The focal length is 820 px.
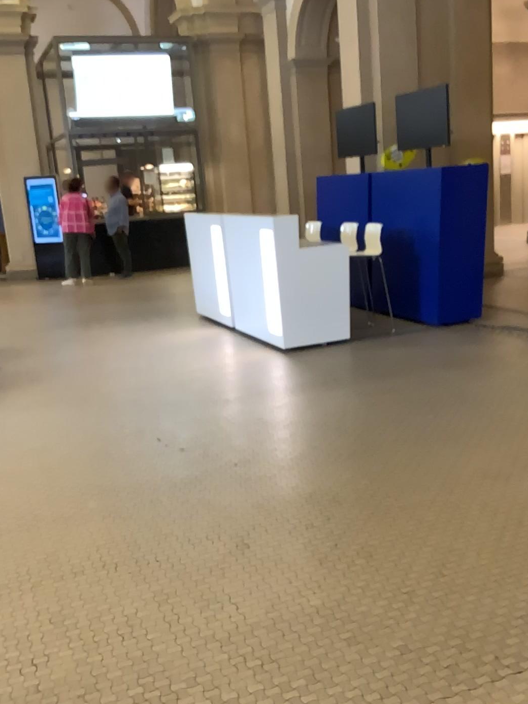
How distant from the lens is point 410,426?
4679 millimetres

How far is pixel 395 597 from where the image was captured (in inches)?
110

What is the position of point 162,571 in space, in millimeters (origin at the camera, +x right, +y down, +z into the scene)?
(-387, 838, 3140)

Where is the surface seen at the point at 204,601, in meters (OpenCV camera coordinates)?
(-0.21, 0.88, 2.88)

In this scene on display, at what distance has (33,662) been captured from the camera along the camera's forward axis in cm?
259

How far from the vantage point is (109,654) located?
2.59 m

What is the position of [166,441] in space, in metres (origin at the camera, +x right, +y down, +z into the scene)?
(-0.56, 0.52, 4.76)

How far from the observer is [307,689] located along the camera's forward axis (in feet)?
7.66

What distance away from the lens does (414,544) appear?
3.19 meters

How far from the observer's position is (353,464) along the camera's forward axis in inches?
164

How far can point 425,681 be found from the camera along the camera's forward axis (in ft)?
7.60

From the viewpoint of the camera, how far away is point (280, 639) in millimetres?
2595
